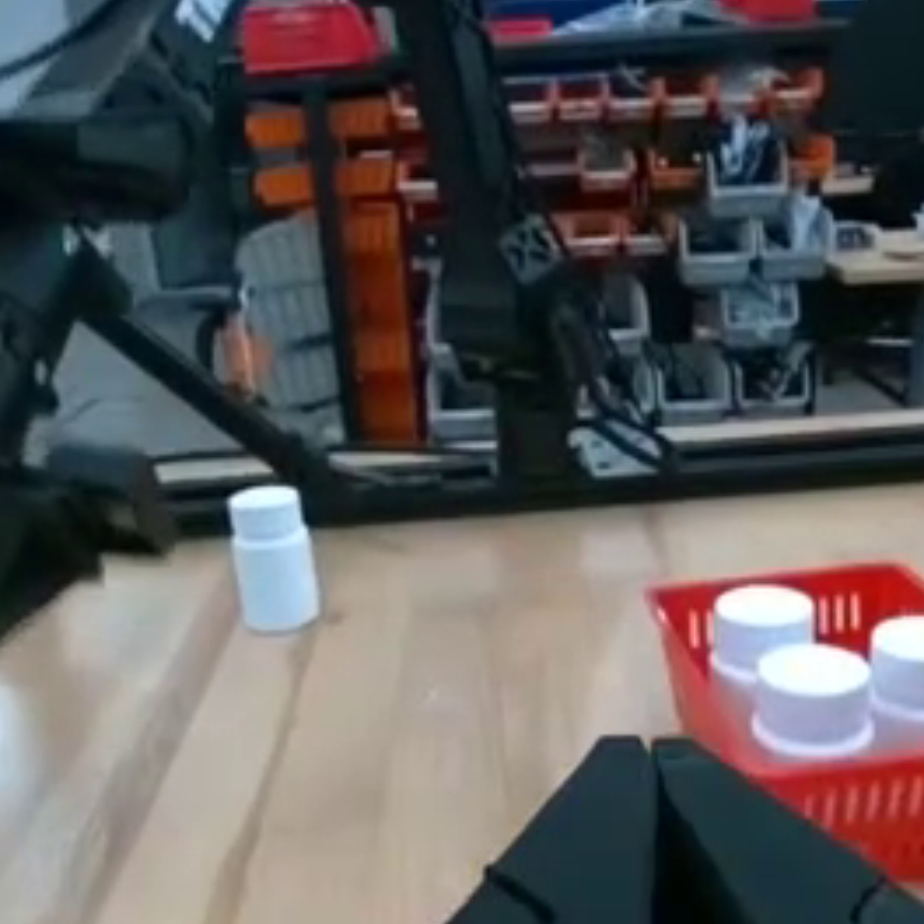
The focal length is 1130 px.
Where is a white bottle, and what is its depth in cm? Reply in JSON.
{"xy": [271, 551], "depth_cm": 58.9}
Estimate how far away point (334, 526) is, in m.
0.759
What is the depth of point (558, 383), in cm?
73.7
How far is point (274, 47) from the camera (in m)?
2.359
